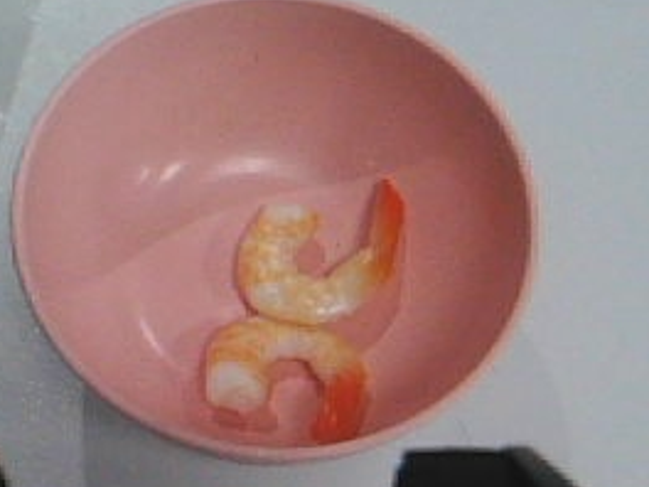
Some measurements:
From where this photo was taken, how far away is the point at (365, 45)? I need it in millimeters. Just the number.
342
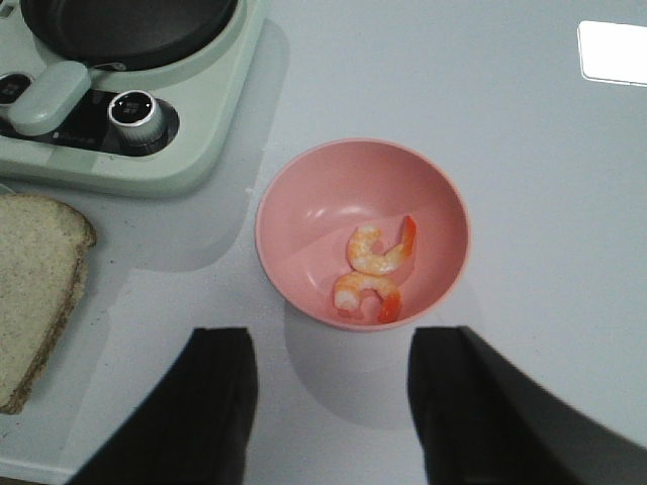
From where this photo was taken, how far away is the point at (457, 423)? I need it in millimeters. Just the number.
84
